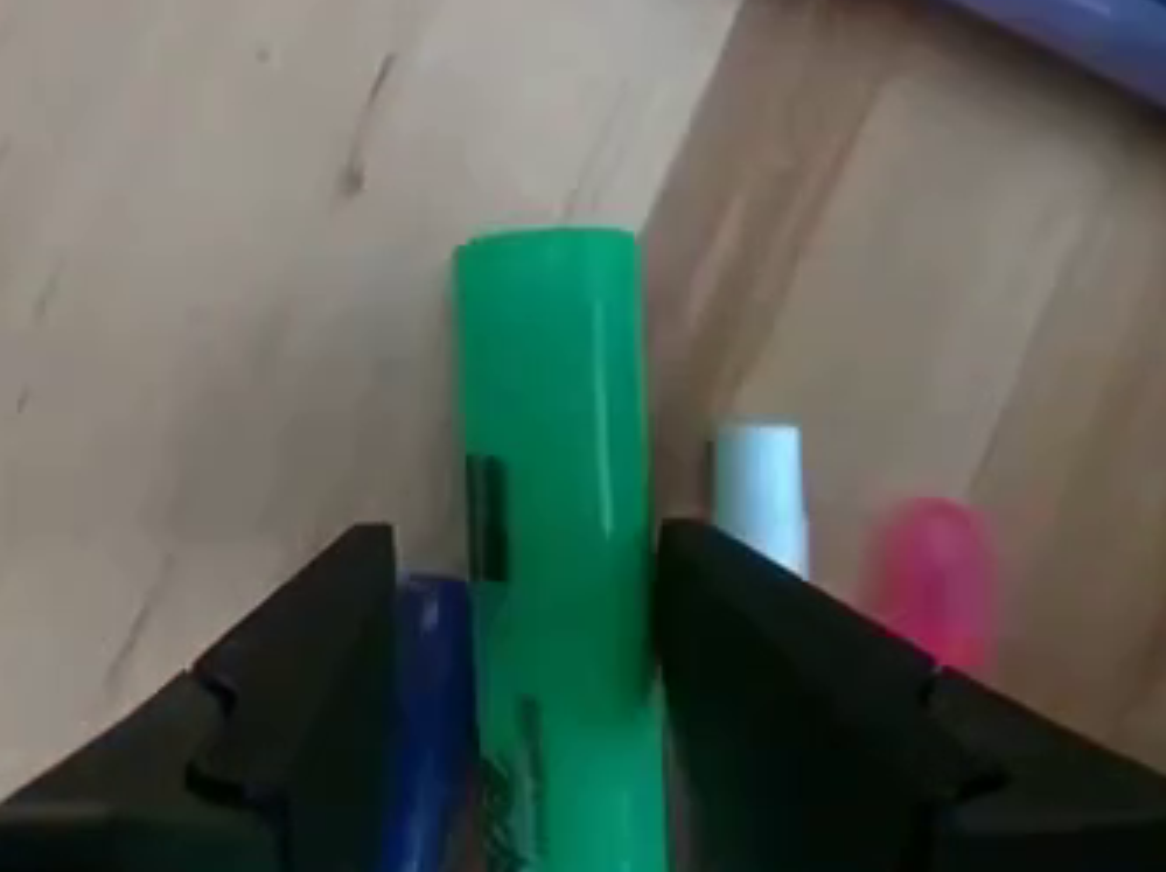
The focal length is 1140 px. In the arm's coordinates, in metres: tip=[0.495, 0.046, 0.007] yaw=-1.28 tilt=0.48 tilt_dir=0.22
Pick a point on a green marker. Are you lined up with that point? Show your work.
Green marker: at (544, 281)
Where the gripper would land: (544, 568)
Gap right in the image ≈ -0.002 m
Gap up in the image ≈ 0.024 m
Image right, in the arm's axes = (cos(yaw), sin(yaw)) = (cos(-1.28), sin(-1.28)) = (0.287, -0.958)
Image up, in the arm's axes = (-sin(yaw), cos(yaw)) = (0.958, 0.287)
Move = gap right × image right + gap up × image up = -0.002 × (0.287, -0.958) + 0.024 × (0.958, 0.287) = (0.022, 0.009) m
New position = tip + move = (0.495, 0.046) + (0.022, 0.009) = (0.517, 0.055) m
Length of the move = √(0.022² + 0.009²) = 0.024 m
Lined up (within 0.02 m)? 0.024 ≥ 0.02, so no
